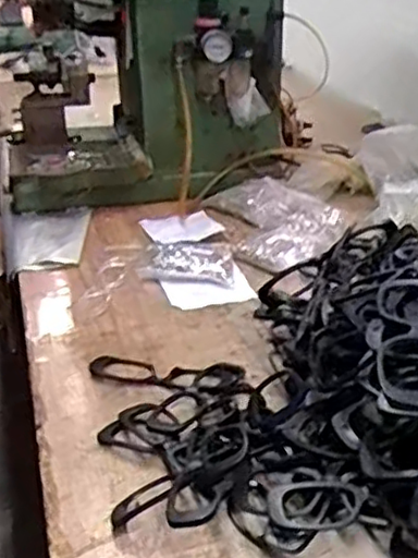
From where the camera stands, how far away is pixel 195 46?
1135 millimetres

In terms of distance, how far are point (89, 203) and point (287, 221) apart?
14.43 inches

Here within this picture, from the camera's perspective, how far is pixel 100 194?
1.297 metres

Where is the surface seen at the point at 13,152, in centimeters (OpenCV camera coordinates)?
(-37.5, -24.4, 140.8)

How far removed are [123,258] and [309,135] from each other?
72.6cm

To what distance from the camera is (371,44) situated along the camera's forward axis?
5.231 feet

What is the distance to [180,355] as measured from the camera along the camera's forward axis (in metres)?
0.867

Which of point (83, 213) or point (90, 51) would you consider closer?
point (83, 213)

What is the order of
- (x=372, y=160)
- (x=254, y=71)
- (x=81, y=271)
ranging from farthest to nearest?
1. (x=372, y=160)
2. (x=254, y=71)
3. (x=81, y=271)

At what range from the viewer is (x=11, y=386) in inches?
76.42

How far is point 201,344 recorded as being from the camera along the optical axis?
2.929 feet

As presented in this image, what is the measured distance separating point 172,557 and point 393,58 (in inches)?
52.00

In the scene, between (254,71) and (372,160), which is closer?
(254,71)

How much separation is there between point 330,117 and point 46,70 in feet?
2.167

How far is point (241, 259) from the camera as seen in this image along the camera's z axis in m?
1.086

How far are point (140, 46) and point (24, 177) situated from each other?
0.955ft

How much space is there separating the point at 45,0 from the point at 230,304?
61.5 cm

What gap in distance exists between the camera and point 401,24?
5.082 ft

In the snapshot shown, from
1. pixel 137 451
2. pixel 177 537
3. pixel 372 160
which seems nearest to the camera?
pixel 177 537

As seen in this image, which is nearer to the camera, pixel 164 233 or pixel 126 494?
pixel 126 494

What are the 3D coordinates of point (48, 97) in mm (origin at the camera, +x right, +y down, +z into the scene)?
(-311, -351, 1418)

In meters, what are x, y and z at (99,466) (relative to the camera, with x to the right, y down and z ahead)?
(-0.103, 0.177, 0.687)

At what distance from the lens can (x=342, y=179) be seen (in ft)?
4.418
